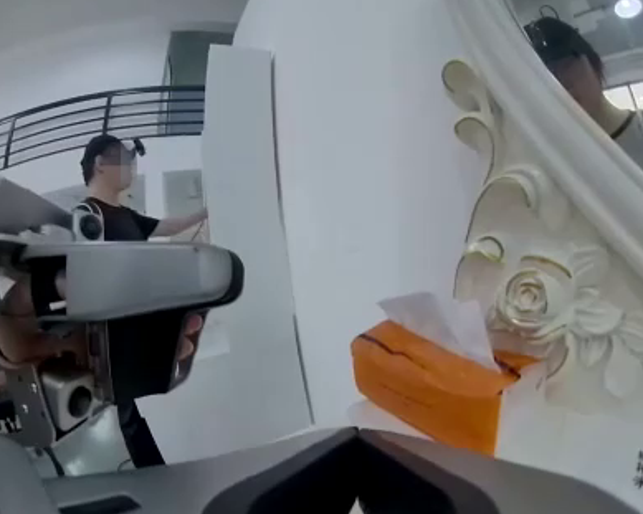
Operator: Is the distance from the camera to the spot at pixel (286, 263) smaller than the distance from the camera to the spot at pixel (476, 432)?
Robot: no
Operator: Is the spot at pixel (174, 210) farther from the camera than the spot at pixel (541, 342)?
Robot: yes
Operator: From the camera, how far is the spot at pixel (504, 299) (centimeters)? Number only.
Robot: 16.1
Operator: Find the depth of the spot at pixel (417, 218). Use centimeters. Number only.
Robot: 30.4
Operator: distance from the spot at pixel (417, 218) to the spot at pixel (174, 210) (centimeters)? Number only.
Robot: 352.1
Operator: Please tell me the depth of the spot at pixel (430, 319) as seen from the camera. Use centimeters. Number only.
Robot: 17.9
